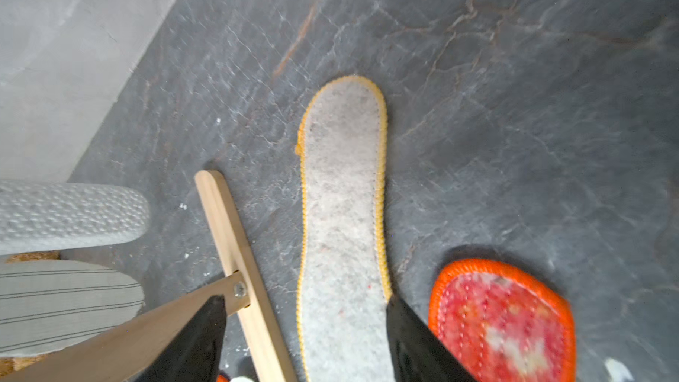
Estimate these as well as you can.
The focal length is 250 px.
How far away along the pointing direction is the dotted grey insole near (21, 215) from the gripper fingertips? 9.1 centimeters along the approach axis.
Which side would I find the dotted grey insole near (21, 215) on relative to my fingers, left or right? Left, judging by the image.
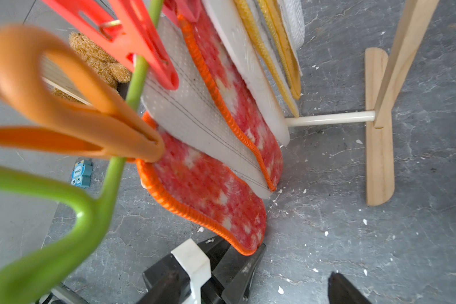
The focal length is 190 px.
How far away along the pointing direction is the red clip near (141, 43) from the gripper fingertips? 3.0 centimeters along the approach axis.
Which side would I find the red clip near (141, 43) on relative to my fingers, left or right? Left, judging by the image.
